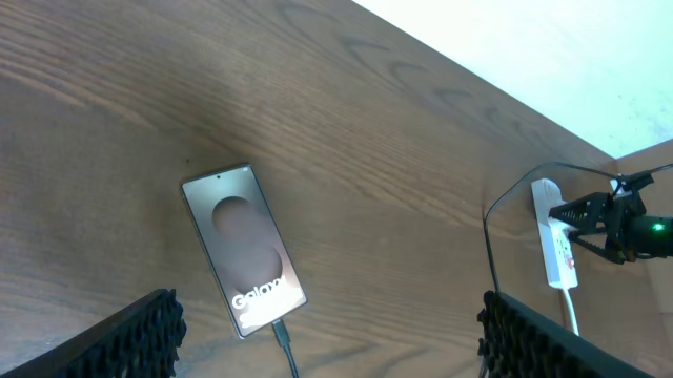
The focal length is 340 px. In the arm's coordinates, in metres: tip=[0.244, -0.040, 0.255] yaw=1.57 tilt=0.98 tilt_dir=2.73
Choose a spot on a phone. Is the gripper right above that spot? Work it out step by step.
Phone: at (244, 247)
Where the gripper would land: (187, 326)
Error right in the image: about 0.040 m
Error up in the image: about 0.075 m
Image right, in the arm's axes = (cos(yaw), sin(yaw)) = (cos(1.57), sin(1.57)) = (0.001, 1.000)
Image up, in the arm's axes = (-sin(yaw), cos(yaw)) = (-1.000, 0.001)
Move = error right * image right + error up * image up = 0.040 * (0.001, 1.000) + 0.075 * (-1.000, 0.001) = (-0.075, 0.040) m
Target = tip + move = (0.244, -0.040) + (-0.075, 0.040) = (0.169, 0.000) m
Distance to move = sqrt((-0.075)^2 + 0.040^2) = 0.085 m
Lined up (within 0.02 m)? 0.085 >= 0.02, so no
